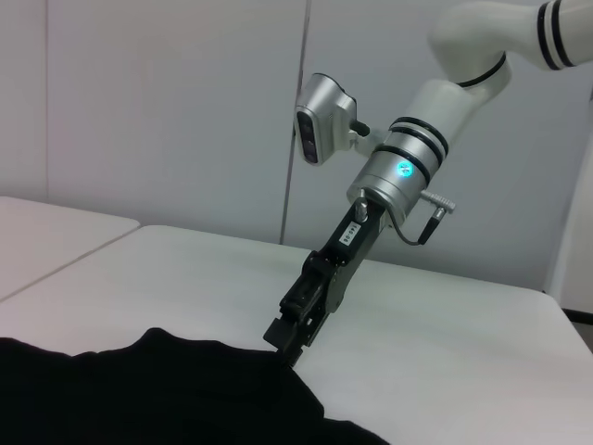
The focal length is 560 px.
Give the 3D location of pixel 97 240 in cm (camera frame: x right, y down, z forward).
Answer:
(-24.7, 2.0, 72.9)

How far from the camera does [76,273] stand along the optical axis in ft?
2.026

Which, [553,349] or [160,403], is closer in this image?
[160,403]

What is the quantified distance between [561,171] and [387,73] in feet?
0.832

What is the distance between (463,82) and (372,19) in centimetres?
27.7

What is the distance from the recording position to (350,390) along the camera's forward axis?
451 millimetres

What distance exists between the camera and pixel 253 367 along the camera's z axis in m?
0.453

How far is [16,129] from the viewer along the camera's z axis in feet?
2.771

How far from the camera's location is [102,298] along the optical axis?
0.564m

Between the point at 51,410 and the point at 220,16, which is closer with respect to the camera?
the point at 51,410

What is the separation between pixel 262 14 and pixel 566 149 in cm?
42.2

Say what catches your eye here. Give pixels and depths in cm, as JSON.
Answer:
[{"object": "grey wall", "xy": [167, 110], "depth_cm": 79.5}]

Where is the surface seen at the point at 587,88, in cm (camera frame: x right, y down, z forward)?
(36.2, -16.7, 69.4)

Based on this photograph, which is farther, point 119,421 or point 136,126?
point 136,126

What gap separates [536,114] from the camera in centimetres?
71.2

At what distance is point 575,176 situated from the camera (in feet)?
2.370

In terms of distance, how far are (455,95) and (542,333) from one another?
290 mm

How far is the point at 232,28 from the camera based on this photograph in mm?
746
